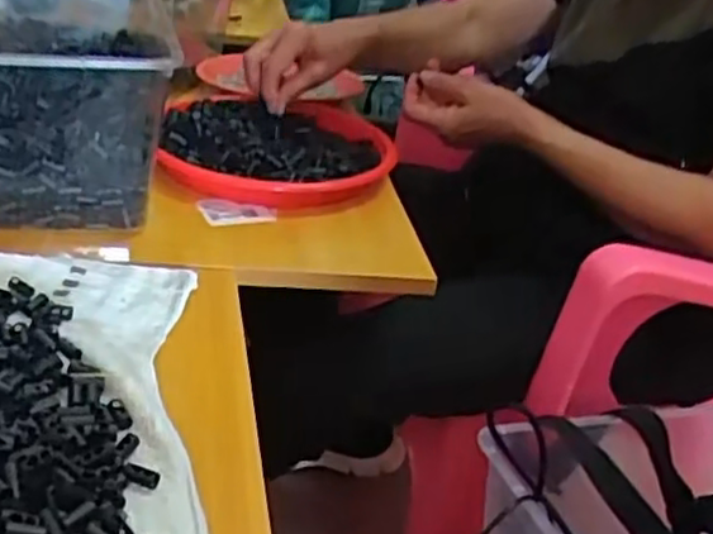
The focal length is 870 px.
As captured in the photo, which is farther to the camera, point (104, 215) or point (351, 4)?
point (351, 4)

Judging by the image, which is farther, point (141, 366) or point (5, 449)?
point (141, 366)

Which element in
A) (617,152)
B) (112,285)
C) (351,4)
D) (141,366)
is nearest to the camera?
(141,366)

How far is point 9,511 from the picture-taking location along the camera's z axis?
369 mm

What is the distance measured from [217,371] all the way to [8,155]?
23.9 cm

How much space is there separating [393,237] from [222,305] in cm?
24.8

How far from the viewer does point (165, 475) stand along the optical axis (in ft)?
1.428

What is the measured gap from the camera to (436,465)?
2.680ft

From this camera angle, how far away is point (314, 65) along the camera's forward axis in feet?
2.825

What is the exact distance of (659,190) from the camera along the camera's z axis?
0.853 meters

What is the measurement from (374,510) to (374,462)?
62 millimetres

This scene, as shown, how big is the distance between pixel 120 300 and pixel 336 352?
11.33 inches

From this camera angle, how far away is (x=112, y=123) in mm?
676

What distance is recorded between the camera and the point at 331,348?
32.08 inches

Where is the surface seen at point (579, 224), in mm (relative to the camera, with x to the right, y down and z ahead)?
(210, -40, 858)

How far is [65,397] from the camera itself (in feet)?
1.524

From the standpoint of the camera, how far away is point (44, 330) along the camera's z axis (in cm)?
51.4

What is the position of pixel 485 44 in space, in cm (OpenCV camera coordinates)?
(15.0, -26.1, 104.6)

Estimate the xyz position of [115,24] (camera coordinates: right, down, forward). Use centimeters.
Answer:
(-36.2, -36.6, 127.5)

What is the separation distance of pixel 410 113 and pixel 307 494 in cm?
52.7

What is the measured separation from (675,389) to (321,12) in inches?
48.88

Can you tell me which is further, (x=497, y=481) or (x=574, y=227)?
(x=574, y=227)

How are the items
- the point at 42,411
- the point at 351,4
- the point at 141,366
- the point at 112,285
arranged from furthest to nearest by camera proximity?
the point at 351,4
the point at 112,285
the point at 141,366
the point at 42,411
